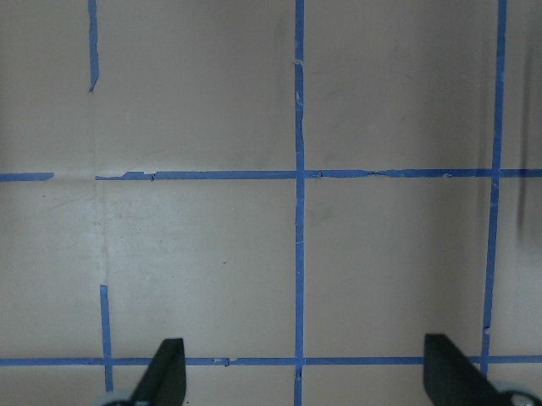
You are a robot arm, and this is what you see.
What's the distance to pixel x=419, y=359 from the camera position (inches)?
19.9
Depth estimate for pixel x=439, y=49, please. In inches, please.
18.2
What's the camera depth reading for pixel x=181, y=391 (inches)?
5.5
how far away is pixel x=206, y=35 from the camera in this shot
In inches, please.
18.2
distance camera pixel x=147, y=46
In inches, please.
18.2
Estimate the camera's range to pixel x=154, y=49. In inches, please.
18.2
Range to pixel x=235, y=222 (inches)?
19.1
